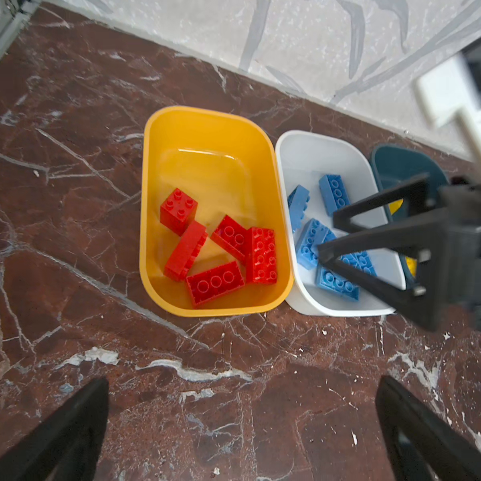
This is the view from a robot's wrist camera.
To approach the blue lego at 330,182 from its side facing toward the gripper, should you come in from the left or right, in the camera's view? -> left
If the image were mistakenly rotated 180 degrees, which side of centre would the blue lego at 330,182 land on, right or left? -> left
